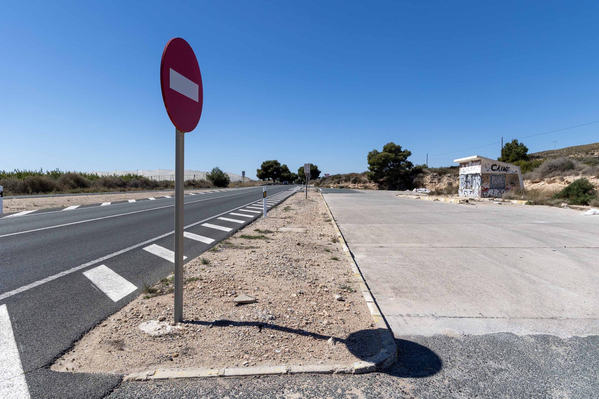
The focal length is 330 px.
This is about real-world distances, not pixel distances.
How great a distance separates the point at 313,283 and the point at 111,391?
2.92m

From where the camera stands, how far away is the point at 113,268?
17.6 ft

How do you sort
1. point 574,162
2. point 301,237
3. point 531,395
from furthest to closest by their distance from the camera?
point 574,162
point 301,237
point 531,395

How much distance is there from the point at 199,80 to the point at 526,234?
989cm

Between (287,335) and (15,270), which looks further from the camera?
(15,270)

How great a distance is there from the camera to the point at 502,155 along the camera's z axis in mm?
55312

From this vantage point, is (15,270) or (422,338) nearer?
(422,338)

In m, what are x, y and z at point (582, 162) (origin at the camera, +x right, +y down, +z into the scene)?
(27.46, -3.59, 32.06)

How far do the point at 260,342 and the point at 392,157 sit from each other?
5108 centimetres

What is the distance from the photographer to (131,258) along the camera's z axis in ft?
19.7

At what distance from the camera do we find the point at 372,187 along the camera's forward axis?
190 feet

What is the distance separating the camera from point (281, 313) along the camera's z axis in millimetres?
3602

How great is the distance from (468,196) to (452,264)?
81.4ft

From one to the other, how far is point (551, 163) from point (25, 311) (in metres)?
37.9

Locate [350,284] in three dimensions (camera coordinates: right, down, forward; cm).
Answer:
(75, 125, 485)

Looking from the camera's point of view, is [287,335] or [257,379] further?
[287,335]

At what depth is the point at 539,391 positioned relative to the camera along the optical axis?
7.90 ft

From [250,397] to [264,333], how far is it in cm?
88

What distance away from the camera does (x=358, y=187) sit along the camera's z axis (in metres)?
61.8

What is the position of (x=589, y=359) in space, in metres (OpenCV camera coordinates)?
(2.52, 1.39, 2.87)

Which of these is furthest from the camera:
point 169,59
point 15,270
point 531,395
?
point 15,270

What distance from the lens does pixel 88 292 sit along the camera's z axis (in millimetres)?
4258

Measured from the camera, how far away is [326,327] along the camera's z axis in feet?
10.9
